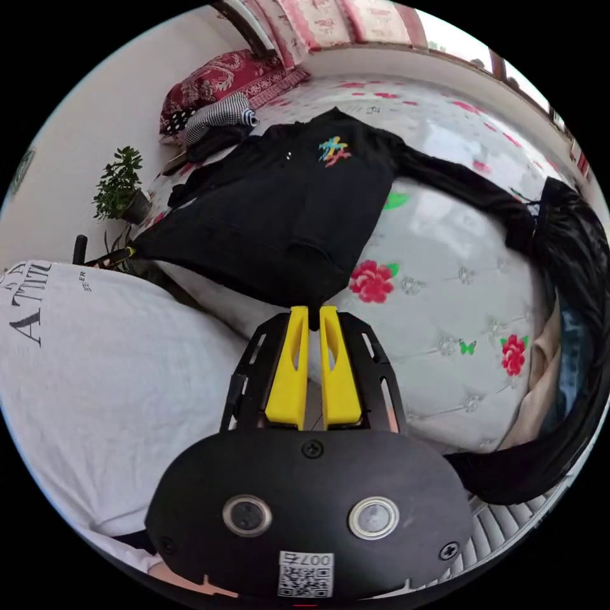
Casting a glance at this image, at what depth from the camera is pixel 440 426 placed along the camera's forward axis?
0.864ft

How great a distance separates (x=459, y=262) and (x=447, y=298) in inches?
3.91

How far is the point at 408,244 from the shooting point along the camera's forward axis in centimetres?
35.2

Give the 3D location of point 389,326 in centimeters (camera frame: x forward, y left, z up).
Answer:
(33.2, -16.3, -2.7)

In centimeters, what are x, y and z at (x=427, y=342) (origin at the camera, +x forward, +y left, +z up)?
(30.4, -24.0, -5.8)

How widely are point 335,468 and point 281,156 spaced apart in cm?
81.3

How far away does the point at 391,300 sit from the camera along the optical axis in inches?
13.42

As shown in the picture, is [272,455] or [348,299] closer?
[272,455]

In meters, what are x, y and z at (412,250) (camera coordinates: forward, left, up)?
(0.347, -0.236, 0.139)

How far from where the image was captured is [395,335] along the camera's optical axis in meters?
0.33

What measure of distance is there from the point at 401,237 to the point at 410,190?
17.5cm

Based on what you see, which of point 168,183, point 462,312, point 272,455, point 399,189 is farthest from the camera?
point 168,183

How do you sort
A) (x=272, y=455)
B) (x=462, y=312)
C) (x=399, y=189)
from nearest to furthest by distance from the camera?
1. (x=272, y=455)
2. (x=462, y=312)
3. (x=399, y=189)

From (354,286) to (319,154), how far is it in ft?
1.64

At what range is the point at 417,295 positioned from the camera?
1.076ft

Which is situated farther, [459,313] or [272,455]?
[459,313]

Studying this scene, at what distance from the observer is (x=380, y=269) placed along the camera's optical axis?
1.180ft

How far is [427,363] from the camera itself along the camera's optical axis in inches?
11.65

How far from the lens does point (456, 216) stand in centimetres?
32.5

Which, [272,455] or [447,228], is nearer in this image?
[272,455]

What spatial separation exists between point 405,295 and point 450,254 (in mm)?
160

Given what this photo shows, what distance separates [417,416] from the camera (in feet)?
0.94

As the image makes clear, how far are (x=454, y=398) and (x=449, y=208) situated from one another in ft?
1.51
